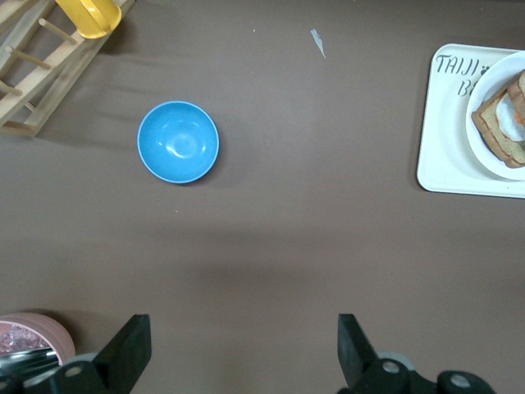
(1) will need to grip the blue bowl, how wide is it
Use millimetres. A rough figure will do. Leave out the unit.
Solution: 136
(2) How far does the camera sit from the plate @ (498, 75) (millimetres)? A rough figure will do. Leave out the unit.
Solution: 558
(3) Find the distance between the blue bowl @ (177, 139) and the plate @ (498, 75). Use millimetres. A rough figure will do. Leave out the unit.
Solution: 580
